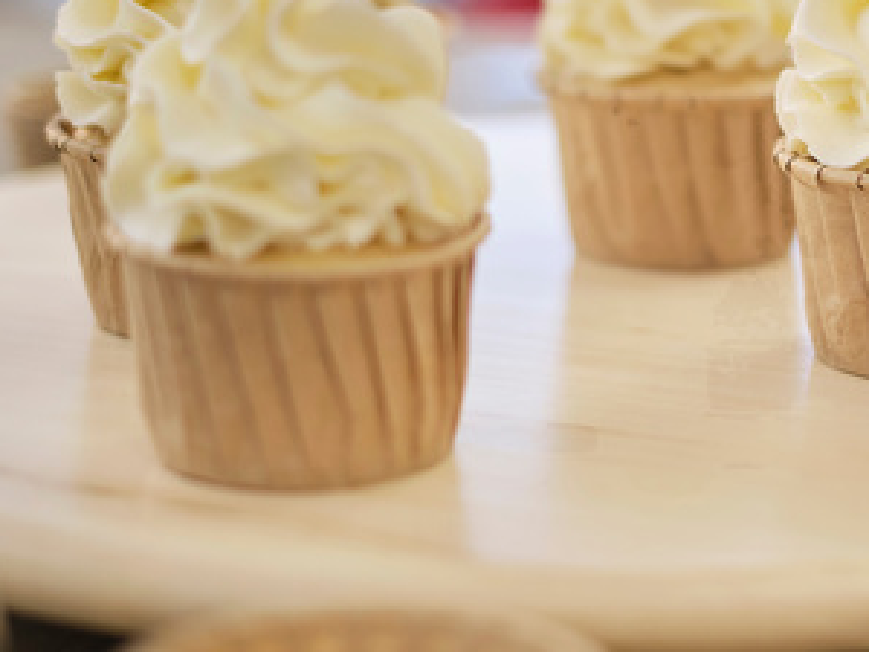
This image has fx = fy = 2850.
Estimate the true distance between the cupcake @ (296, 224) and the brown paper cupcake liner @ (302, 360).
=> 2.2 centimeters
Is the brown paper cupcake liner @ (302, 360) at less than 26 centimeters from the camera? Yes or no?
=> no
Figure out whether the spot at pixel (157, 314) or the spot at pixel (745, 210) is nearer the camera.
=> the spot at pixel (157, 314)
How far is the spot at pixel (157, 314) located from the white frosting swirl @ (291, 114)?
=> 3.9 centimeters
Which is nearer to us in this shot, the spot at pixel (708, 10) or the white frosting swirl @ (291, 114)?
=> the white frosting swirl @ (291, 114)
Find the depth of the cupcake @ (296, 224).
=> 46.0 centimeters
